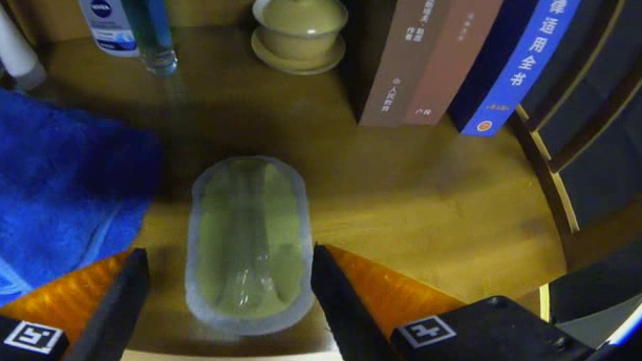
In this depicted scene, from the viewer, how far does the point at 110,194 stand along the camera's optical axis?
16.8 centimetres

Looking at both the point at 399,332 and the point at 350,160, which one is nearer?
the point at 399,332

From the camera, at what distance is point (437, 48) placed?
199mm

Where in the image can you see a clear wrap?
(249, 247)

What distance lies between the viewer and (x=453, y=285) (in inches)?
8.68

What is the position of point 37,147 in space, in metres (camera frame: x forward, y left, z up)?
(0.153, 0.166, 0.015)

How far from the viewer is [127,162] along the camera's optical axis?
177 millimetres

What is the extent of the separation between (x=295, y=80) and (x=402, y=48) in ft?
0.39

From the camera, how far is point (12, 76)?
21.8 cm

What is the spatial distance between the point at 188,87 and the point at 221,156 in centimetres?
8.7

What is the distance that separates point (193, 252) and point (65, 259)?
7.3 cm

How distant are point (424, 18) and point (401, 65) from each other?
1.72 inches

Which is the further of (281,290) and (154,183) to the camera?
(154,183)

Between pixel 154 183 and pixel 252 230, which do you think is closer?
pixel 252 230

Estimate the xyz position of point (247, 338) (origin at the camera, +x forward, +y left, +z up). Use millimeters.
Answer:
(188, 37, -113)

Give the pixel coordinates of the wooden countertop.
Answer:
(443,207)

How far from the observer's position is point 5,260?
121 mm

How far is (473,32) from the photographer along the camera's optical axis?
0.609 ft

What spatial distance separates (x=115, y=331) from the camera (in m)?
0.09
